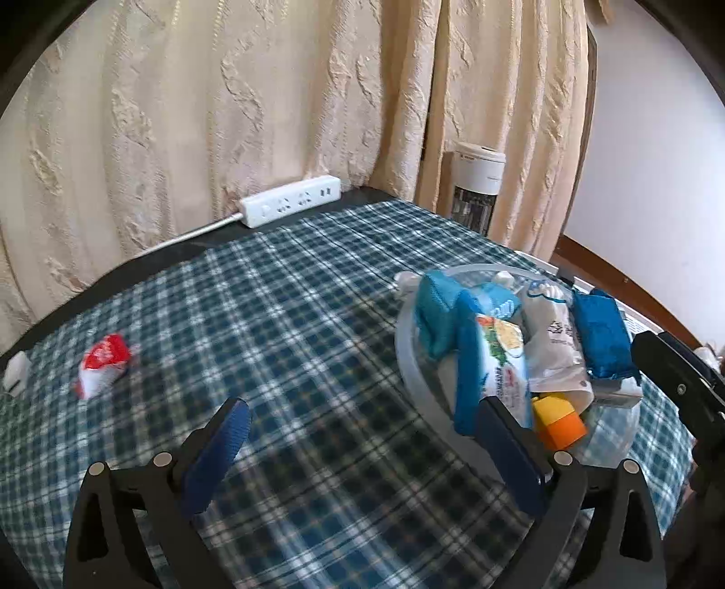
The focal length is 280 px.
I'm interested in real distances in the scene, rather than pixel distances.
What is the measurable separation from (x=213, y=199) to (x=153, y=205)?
3.92 inches

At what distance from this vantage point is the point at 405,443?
0.166m

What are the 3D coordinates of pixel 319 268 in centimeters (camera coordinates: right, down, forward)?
(-5.0, -5.5, 30.7)

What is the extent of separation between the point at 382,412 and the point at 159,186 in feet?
1.355

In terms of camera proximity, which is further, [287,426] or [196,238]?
[196,238]

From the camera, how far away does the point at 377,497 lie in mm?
140

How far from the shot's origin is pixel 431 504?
13.5 centimetres

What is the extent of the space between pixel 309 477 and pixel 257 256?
0.894 ft

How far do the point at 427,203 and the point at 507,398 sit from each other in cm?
54.2

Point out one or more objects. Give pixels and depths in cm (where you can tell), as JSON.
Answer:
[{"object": "white power strip", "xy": [290, 205], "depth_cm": 42.4}, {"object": "small red-and-white packet", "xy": [103, 362]}, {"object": "checked tablecloth", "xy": [281, 317], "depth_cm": 24.9}, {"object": "cream curtain", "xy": [226, 114], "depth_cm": 28.8}, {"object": "clear round bowl", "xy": [409, 357]}]

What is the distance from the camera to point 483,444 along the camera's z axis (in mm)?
96

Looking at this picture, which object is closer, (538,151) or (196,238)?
(196,238)

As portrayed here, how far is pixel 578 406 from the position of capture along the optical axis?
142 mm

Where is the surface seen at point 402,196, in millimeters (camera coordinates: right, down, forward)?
(76, -242, 516)

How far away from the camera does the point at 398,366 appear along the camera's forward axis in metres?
0.211

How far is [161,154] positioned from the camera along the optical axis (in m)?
0.262

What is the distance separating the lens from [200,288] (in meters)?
0.282

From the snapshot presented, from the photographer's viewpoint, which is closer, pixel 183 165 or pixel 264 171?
pixel 183 165
